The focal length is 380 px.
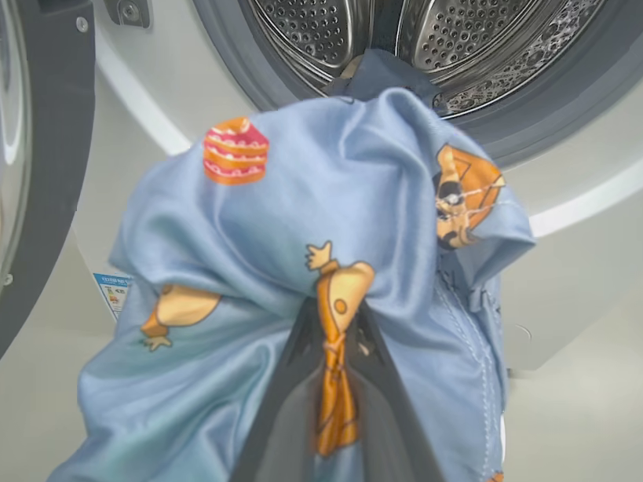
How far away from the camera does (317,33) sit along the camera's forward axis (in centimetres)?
34.9

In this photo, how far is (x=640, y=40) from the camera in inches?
10.00

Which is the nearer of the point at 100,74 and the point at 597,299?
the point at 100,74

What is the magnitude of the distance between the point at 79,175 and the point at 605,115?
37.5 centimetres

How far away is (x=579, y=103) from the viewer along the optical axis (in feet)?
0.94

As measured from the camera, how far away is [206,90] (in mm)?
291

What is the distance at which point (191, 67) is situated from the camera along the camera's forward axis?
279 millimetres

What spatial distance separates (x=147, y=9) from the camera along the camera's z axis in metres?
0.25

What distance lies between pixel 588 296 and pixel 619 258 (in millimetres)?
57

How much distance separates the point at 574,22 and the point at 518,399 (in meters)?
0.49

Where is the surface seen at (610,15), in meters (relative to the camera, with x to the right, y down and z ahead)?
(0.200, -0.157, 0.260)

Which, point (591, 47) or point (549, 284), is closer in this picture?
point (591, 47)

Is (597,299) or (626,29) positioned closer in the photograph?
(626,29)

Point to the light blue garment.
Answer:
[297, 210]

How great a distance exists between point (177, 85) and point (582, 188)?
33.8 centimetres

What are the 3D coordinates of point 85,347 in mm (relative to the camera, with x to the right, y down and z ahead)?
(-289, 130, 463)

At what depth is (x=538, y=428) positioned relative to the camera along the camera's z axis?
52.3 centimetres

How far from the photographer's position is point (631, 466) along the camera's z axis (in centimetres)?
52.0
